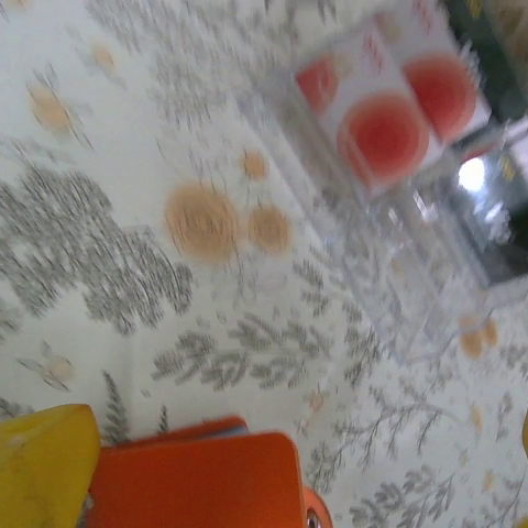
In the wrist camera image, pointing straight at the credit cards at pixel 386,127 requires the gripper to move up.
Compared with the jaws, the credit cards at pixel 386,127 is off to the right.
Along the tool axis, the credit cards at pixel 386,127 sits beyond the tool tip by 194 mm.
